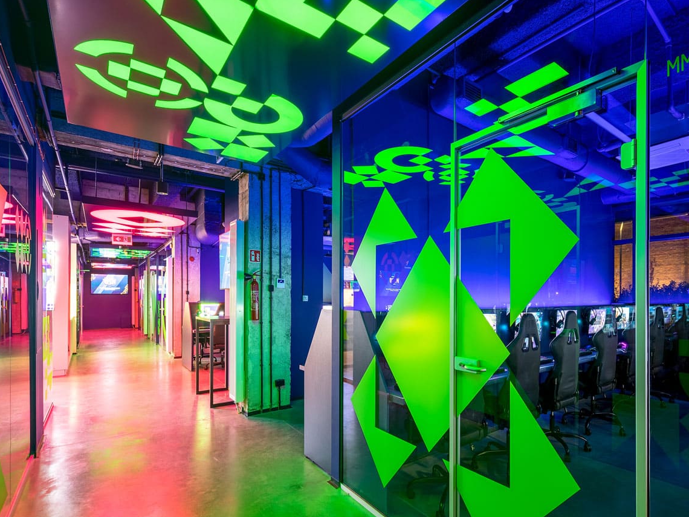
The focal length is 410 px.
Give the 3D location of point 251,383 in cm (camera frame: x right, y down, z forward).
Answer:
(-114, 166, 570)

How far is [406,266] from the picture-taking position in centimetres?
294

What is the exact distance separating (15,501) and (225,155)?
3507mm

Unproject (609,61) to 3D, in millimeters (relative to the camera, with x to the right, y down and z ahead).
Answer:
(2408, -1775, 3330)

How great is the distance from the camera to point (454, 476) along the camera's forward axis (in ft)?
7.68

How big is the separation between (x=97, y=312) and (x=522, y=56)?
22151 millimetres

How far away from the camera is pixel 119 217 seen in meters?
8.19

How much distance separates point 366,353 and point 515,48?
8.89 ft

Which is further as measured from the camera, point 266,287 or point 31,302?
point 266,287

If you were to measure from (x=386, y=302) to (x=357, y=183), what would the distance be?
3.39ft

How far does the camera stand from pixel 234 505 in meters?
3.22

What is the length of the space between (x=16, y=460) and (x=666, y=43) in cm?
600

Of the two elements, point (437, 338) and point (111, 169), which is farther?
point (111, 169)

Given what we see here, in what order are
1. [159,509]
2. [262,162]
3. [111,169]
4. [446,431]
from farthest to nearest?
1. [111,169]
2. [262,162]
3. [159,509]
4. [446,431]

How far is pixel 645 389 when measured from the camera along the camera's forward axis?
57.4 inches

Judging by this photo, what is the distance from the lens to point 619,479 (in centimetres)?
308

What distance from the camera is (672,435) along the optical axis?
3.91 meters

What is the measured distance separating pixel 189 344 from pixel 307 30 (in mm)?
8103

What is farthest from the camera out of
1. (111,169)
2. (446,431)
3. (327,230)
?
(327,230)

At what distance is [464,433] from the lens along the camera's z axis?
260 centimetres

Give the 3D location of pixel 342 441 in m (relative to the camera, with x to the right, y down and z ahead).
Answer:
(0.03, 1.46, 3.30)

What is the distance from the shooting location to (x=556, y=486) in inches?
73.4

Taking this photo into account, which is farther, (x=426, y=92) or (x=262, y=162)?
(x=262, y=162)
